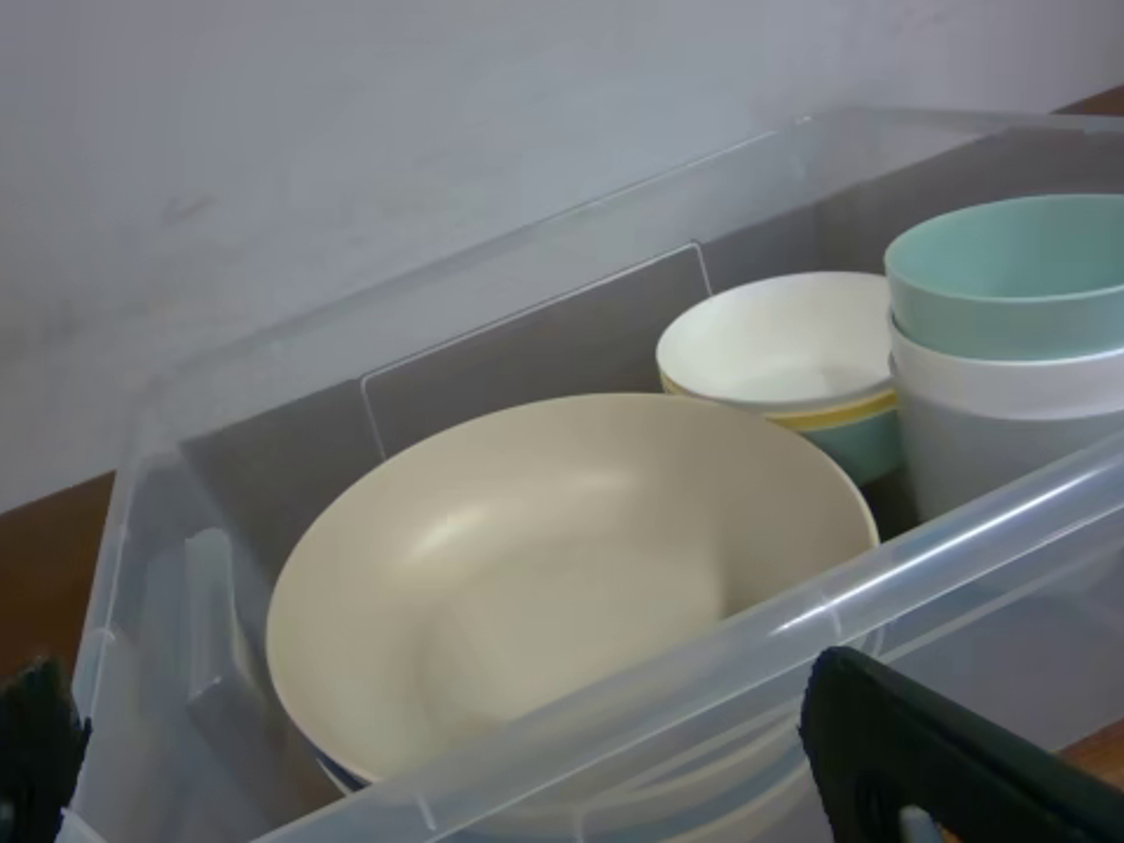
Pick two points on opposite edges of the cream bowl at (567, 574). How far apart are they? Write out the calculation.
Real span ≈ 20.4 cm
Edges: (270, 673), (787, 434)
Span in the image = sqrt((787 - 270)^2 + (673 - 434)^2) = 570 px
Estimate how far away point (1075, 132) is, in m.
0.288
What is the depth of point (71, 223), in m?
0.537
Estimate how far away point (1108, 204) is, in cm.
23.8
